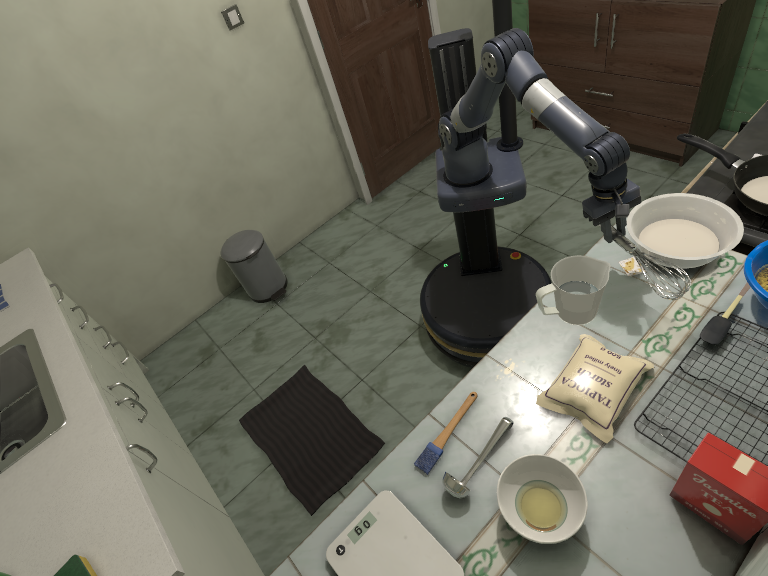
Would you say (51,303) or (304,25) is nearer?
(51,303)

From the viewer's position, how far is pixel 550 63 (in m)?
2.833

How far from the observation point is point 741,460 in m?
0.703

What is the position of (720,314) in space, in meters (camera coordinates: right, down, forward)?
(0.745, 0.059, 1.033)

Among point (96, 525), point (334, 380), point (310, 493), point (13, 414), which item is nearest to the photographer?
point (96, 525)

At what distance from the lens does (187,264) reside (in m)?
2.614

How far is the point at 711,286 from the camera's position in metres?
1.085

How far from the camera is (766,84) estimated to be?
97.78 inches

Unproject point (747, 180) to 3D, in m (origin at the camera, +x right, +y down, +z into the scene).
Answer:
(0.990, -0.293, 1.270)

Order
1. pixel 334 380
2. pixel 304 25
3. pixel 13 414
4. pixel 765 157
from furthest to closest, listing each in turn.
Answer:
pixel 304 25, pixel 334 380, pixel 13 414, pixel 765 157

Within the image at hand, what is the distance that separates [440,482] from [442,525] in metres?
0.080

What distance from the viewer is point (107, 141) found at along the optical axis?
2.100m

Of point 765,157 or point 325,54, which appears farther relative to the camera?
point 325,54

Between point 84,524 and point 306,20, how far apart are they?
2.283 metres

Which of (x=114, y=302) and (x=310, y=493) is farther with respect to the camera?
(x=114, y=302)

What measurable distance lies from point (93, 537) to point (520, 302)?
63.76 inches

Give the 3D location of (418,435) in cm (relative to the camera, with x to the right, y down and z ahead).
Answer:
(7.5, 32.1, 101.6)

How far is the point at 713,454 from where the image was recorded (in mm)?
718

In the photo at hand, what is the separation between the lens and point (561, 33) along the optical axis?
2662 mm

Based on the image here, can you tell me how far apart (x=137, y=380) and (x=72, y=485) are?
109.0 cm

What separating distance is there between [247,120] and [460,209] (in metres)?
1.499

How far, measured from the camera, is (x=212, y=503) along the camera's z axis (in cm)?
169.9

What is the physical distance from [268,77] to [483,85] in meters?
1.674
